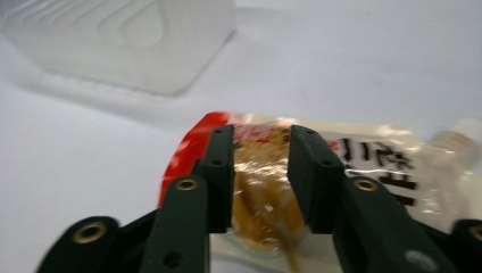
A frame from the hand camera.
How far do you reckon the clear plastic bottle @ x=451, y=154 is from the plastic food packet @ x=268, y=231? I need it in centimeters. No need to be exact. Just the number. 11
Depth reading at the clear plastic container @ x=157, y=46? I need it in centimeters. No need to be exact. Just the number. 17
